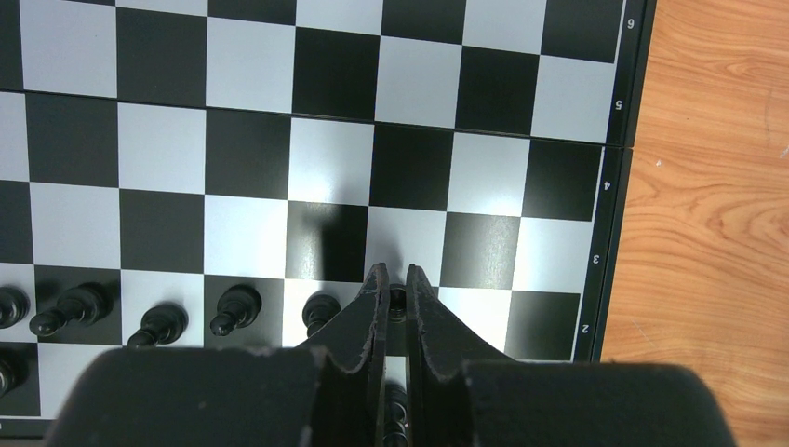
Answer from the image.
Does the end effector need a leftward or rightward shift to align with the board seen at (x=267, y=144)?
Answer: Left.
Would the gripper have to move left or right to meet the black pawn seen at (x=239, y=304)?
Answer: Left.
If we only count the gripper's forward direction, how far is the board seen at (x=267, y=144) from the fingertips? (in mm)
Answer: 40mm.
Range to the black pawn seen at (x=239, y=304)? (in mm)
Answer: 153mm.
